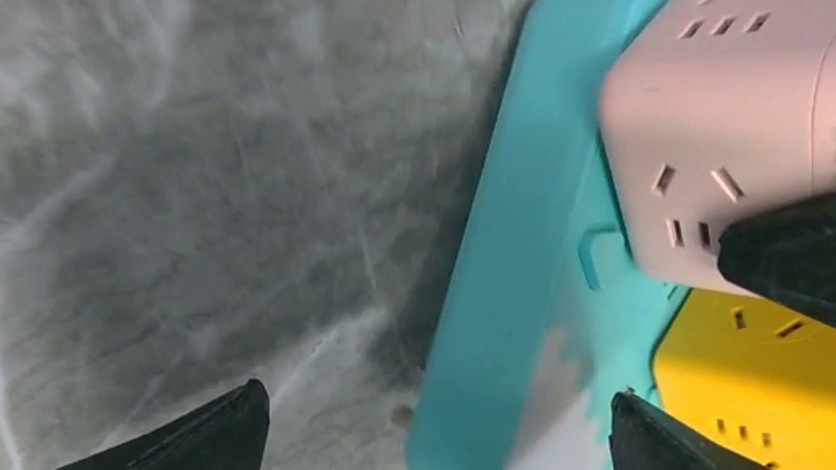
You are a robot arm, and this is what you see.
Question: The pink cube at (x=788, y=99) sideways from the fingers: how far, in inches? Leave out the unit. Count right as positive.
Answer: +2.4

Question: How far in the gripper's pointing direction does the pink cube at (x=788, y=99) lie beyond the fingertips, in inches? Leave out the unit.
Answer: 0.6

